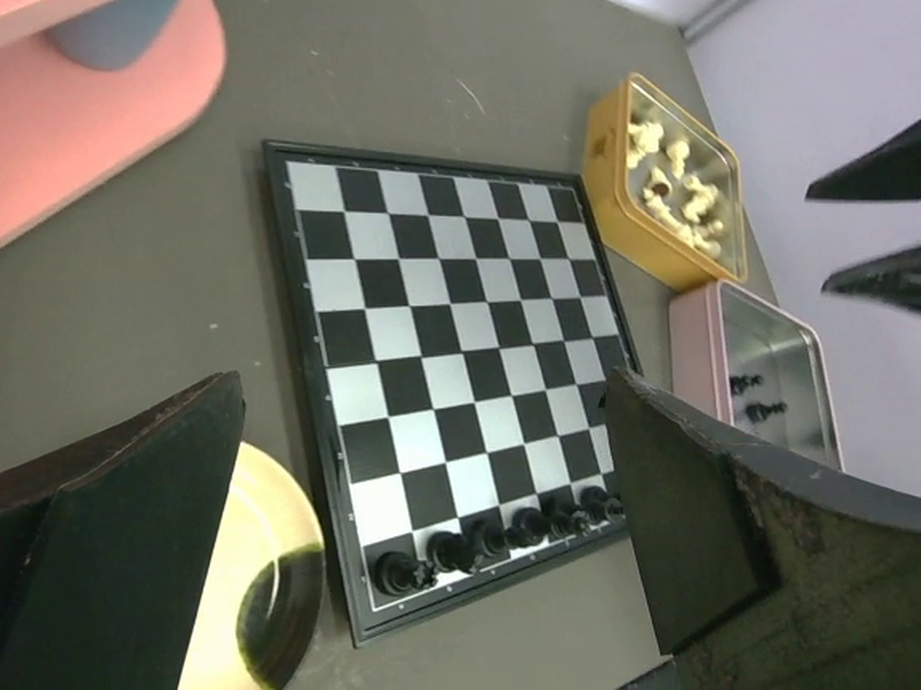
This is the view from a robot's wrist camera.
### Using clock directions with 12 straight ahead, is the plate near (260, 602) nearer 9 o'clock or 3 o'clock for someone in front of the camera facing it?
3 o'clock

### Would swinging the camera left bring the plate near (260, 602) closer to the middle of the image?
yes

